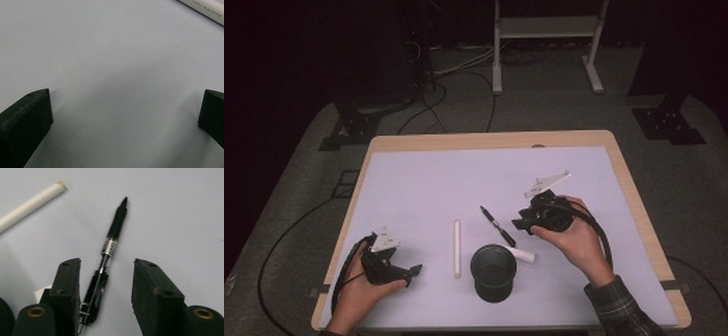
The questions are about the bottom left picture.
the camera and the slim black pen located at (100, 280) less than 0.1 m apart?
no
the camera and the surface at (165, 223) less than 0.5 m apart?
yes
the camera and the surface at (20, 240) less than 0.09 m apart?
no
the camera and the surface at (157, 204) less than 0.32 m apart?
yes
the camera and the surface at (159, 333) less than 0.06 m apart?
no
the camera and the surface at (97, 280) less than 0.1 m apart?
no
